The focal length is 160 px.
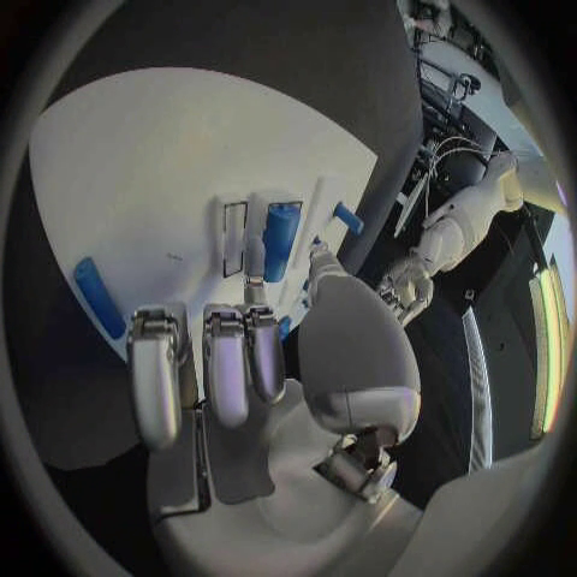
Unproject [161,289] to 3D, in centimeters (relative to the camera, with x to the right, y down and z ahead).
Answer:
(-9.4, 0.1, 10.4)

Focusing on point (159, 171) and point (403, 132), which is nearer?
point (159, 171)

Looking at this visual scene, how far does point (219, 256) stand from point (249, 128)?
0.084m

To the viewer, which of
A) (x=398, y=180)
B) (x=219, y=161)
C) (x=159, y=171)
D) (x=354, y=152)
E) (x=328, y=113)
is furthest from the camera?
(x=398, y=180)

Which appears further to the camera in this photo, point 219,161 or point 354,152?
point 354,152

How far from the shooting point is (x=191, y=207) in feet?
0.301

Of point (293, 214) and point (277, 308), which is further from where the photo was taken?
point (277, 308)

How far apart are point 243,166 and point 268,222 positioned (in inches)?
1.55

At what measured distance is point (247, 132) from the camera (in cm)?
8.8

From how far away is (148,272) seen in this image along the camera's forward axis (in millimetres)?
89

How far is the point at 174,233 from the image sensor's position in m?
0.092

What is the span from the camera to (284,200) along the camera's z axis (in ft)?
0.406

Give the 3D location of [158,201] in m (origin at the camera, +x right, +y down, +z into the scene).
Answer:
(-0.074, -0.040, 0.073)

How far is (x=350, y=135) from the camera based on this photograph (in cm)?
15.3

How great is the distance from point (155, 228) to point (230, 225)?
5.1 cm

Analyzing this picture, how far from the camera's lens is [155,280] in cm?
9.7

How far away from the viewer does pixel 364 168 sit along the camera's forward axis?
8.72 inches

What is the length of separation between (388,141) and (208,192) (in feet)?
1.085

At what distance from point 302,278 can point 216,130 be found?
0.219 metres

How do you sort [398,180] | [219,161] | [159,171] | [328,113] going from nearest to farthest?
[159,171]
[219,161]
[328,113]
[398,180]

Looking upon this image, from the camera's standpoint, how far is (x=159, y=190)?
0.071 metres

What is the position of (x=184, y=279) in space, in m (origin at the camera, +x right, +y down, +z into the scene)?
(-0.080, -0.005, 0.116)

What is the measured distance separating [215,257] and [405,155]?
55.6 centimetres
